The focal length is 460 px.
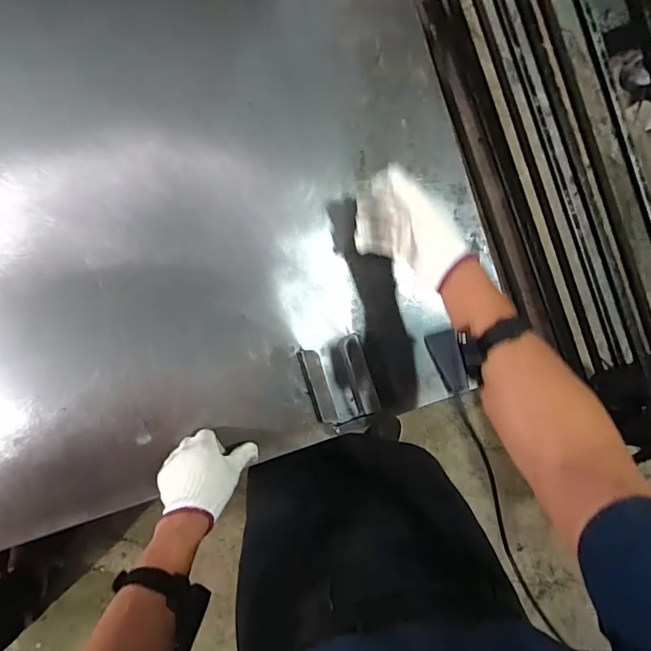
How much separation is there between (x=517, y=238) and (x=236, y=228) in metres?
1.042

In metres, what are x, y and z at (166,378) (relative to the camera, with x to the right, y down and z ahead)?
(-0.236, 0.078, 0.684)

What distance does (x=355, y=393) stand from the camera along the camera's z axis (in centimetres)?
68.9

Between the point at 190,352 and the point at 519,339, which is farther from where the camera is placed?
the point at 190,352

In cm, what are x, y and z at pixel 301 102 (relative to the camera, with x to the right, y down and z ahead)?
(-3.5, -32.3, 66.7)

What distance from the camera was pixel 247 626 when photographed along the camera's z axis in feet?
1.936

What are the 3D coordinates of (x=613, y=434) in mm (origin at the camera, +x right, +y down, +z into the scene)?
(252, 95, 402)

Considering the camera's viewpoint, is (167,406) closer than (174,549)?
No

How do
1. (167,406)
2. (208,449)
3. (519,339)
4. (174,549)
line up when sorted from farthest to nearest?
(167,406) → (208,449) → (174,549) → (519,339)

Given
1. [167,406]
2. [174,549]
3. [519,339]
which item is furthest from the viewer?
[167,406]

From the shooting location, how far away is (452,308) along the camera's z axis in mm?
517

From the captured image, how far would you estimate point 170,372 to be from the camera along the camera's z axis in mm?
685

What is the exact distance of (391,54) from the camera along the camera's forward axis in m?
0.684

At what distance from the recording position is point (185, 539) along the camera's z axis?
53.0 centimetres

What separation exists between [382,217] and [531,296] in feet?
3.263

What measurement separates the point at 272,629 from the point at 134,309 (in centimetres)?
47.4

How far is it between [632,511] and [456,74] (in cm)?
137.6

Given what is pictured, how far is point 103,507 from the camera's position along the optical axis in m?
0.695

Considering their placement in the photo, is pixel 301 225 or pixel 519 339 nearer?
pixel 519 339

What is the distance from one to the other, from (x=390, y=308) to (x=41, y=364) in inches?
20.41

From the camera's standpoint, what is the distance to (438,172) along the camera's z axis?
0.687m

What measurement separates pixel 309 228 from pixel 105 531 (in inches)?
49.27

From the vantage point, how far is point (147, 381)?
26.70 inches
